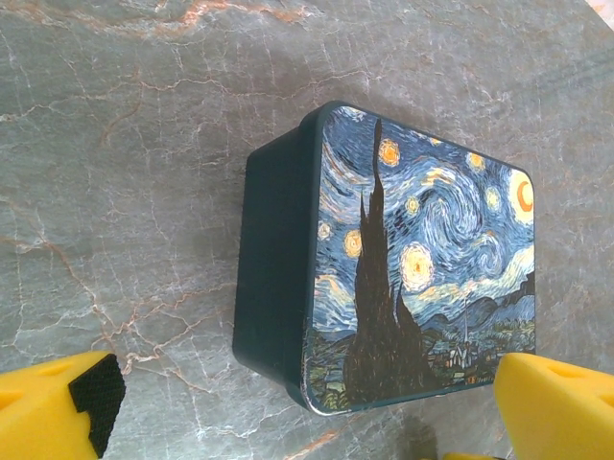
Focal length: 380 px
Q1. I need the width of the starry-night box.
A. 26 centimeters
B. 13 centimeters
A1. B. 13 centimeters

